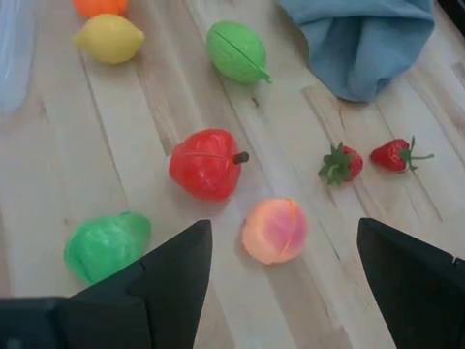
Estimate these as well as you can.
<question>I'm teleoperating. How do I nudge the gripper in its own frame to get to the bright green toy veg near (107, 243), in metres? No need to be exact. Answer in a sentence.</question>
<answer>The fingertips will meet the bright green toy veg near (107, 243) after a gripper-frame move of 0.11 metres left, 0.06 metres down and 0.09 metres forward.</answer>
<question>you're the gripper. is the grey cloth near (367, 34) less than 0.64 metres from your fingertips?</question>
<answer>Yes</answer>
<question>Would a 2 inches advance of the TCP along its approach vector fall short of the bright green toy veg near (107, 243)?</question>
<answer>Yes</answer>
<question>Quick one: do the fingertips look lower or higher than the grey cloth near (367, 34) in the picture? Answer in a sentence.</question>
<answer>In the picture, the fingertips appear lower than the grey cloth near (367, 34).</answer>
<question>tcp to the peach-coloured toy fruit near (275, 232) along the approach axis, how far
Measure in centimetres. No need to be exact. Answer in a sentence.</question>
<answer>Depth-wise, along the approach, the peach-coloured toy fruit near (275, 232) lies in front of the fingers by 11 centimetres.</answer>
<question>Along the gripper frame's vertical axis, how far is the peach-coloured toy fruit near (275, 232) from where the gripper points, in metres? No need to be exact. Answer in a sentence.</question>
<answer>The gripper's vertical error to the peach-coloured toy fruit near (275, 232), expressed in its own frame, is 0.07 metres down.</answer>
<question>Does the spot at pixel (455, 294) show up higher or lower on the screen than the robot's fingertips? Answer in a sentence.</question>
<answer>In the image, the spot at pixel (455, 294) appears lower than the robot's fingertips.</answer>
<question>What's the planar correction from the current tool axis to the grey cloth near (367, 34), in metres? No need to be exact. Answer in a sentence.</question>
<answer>In the tool frame, pointing the fingers straight at the grey cloth near (367, 34) calls for a shift of 0.10 metres right and 0.08 metres up.</answer>
